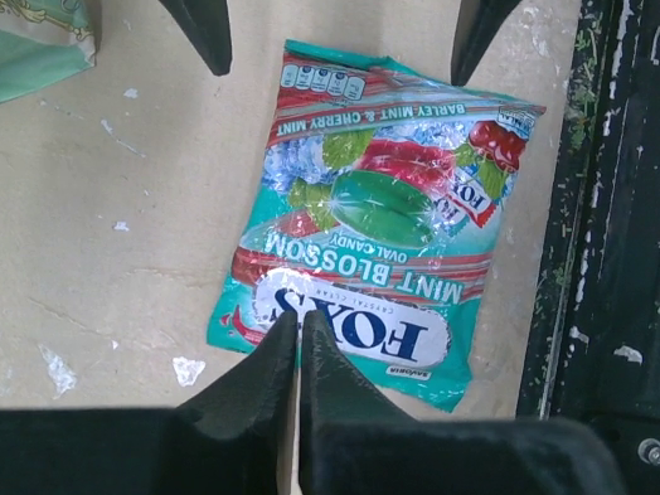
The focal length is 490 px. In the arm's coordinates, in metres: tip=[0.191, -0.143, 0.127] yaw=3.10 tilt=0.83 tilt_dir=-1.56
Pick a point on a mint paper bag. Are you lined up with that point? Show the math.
Mint paper bag: pixel (4, 29)
Where the gripper would land if lowered straight down: (320, 292)
Gap right in the picture: about -0.132 m
Gap up in the picture: about 0.115 m
Picture right, in the arm's axes = (cos(yaw), sin(yaw)) = (cos(3.10), sin(3.10)) = (-0.999, 0.042)
Picture up, in the arm's axes = (-sin(yaw), cos(yaw)) = (-0.042, -0.999)
Move = gap right * picture right + gap up * picture up = -0.132 * (-0.999, 0.042) + 0.115 * (-0.042, -0.999) = (0.127, -0.120) m
Target = tip + move = (0.191, -0.143) + (0.127, -0.120) = (0.318, -0.263) m
Length of the move = sqrt(0.127^2 + (-0.120)^2) = 0.175 m
Lined up (within 0.02 m)? 0.175 >= 0.02, so no
